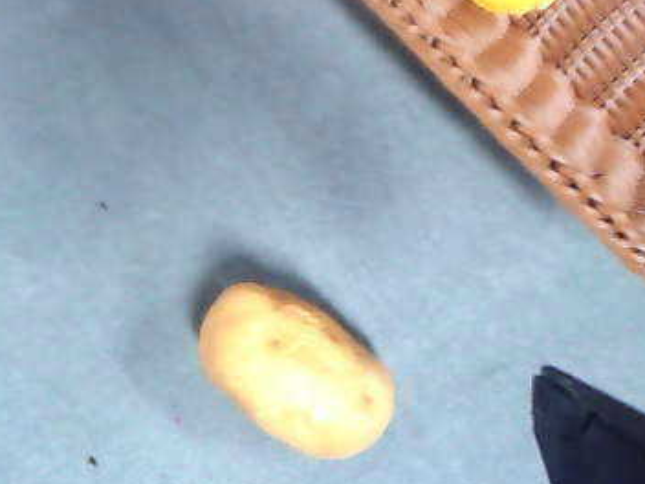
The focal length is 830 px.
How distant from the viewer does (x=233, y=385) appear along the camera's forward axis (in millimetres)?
349

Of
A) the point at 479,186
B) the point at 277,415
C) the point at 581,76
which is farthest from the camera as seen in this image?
the point at 479,186

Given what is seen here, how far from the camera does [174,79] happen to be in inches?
16.45

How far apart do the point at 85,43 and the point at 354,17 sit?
13.9 centimetres

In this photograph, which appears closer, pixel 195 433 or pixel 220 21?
pixel 195 433

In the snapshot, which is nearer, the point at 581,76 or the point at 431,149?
the point at 581,76

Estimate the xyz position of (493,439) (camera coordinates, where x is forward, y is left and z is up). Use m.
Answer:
(0.403, -0.080, -0.093)

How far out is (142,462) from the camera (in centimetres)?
38.7

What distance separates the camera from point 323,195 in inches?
16.29

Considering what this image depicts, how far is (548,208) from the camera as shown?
42.1 cm

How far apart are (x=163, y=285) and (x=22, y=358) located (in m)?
0.075

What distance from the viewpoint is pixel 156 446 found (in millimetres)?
389

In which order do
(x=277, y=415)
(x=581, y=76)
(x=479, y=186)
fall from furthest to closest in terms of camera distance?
(x=479, y=186) → (x=581, y=76) → (x=277, y=415)

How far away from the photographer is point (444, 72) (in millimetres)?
350

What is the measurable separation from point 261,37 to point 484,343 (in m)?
0.189

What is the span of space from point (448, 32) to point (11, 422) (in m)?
0.265

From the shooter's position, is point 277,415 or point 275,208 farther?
point 275,208

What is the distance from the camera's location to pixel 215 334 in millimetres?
351

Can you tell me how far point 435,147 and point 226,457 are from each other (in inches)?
7.19

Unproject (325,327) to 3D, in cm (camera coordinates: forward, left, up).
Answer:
(35.5, -0.1, -3.6)

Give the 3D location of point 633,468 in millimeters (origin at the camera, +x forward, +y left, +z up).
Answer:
(106, -38, -28)

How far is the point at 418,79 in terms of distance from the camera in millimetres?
425

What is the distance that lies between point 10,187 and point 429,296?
0.701 feet
